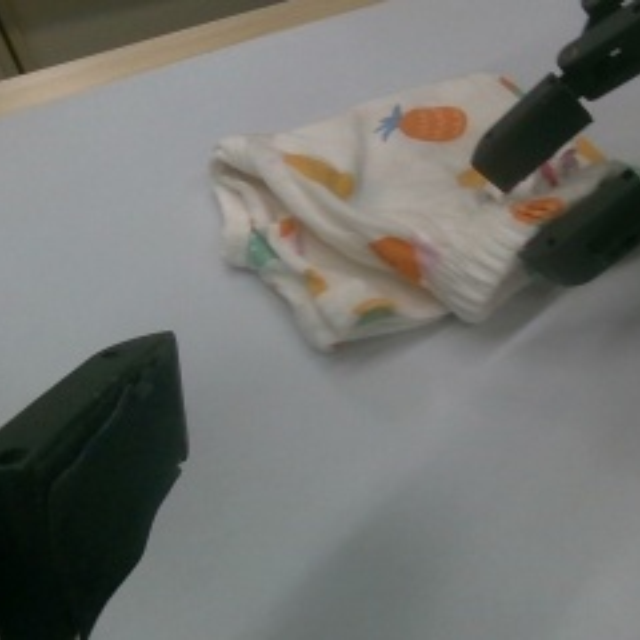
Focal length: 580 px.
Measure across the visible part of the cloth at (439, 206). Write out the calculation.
Real size: about 14.7 cm
Edge pixels: (225, 257), (617, 165)
Size in the image = sqrt((617 - 225)^2 + (257 - 165)^2) = 403 px
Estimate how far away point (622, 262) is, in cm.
22.0
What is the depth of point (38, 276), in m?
0.21
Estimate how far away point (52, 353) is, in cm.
19.0
